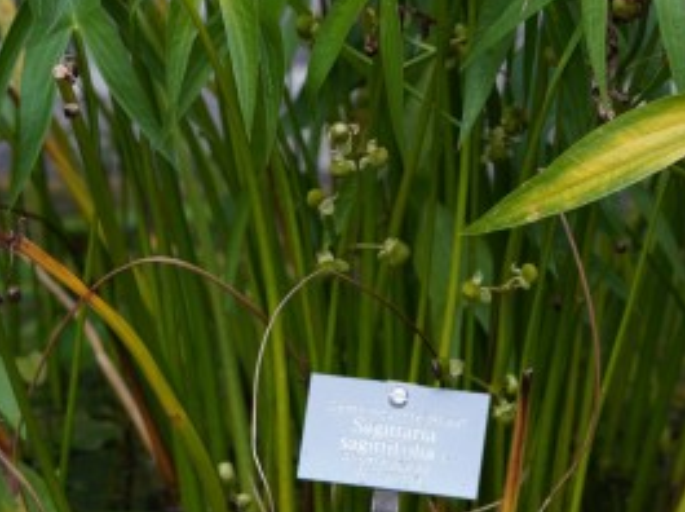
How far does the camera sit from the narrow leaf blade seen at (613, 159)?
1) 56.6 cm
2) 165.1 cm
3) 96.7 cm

2

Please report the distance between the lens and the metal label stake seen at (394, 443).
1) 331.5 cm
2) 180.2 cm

2

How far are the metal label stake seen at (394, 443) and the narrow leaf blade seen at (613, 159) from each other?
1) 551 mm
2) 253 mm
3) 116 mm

2

